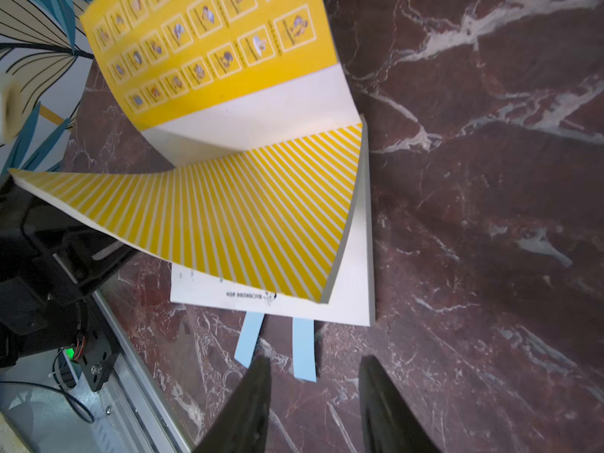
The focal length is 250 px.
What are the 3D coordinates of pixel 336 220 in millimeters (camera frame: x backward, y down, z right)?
(-147, -4, 20)

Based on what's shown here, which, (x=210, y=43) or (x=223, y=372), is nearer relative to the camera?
(x=210, y=43)

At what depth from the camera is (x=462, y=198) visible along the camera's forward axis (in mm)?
161

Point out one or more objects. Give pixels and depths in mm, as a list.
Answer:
- yellow-striped leaf [230, 220]: 170 mm

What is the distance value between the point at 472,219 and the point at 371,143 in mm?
86

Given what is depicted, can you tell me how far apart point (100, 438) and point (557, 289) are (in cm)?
50.5

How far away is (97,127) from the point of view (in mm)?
427

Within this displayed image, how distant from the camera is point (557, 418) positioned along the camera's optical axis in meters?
0.133

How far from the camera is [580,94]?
5.33 inches

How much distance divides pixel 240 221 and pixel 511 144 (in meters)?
0.175

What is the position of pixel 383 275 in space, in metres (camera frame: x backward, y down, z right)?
(-0.183, 0.033, 0.060)

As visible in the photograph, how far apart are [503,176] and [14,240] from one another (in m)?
0.296

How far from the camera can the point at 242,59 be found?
6.49 inches

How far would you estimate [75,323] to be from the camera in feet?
1.192

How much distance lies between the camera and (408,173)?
0.587 ft

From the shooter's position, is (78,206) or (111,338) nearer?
(78,206)

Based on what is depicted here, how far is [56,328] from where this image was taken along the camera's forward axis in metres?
0.344

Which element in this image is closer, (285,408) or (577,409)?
(577,409)
